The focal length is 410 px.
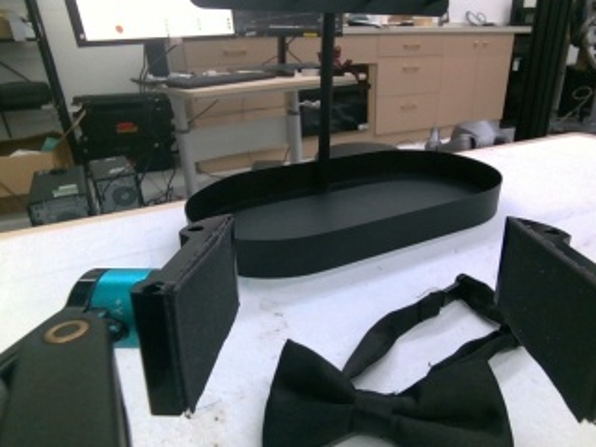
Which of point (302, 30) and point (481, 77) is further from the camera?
point (481, 77)

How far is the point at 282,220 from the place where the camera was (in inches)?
14.60

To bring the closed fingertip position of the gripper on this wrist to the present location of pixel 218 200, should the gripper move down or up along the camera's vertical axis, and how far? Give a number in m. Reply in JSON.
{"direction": "up", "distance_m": 0.029}

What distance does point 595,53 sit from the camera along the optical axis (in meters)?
2.909

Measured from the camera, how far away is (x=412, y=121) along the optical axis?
10.088ft

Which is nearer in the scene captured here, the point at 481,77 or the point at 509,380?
the point at 509,380

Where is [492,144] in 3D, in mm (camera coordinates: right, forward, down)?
(1144, 2289, -465)

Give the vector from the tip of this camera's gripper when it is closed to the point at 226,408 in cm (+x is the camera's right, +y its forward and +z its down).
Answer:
(-5.0, 7.3, 7.7)

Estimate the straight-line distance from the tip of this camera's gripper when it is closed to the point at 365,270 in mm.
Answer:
177

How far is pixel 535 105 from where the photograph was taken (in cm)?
131.5

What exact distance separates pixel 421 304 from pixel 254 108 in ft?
8.272

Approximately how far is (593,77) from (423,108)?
1.449 metres

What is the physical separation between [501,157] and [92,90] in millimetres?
2805

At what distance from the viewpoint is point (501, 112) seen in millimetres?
3413

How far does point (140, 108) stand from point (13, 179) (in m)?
0.816

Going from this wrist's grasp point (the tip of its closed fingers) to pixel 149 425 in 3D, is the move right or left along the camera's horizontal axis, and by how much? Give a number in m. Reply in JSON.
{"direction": "left", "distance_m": 0.082}

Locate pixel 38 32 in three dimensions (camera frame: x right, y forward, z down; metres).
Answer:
(-1.470, 2.399, -1.086)

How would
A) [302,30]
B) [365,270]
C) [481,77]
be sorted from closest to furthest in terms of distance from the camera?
1. [365,270]
2. [302,30]
3. [481,77]

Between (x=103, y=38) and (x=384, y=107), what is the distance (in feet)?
6.531

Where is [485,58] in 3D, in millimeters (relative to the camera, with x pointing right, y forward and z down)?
(1505, 3128, -1326)

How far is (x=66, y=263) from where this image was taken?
0.320 m

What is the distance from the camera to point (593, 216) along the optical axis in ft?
1.127

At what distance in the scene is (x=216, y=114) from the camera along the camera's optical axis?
100.38 inches

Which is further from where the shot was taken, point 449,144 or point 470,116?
point 470,116

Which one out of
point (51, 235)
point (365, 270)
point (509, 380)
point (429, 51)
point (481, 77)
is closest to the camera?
point (509, 380)

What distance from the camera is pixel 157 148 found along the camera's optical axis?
2.705 meters

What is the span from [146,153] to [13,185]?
30.45 inches
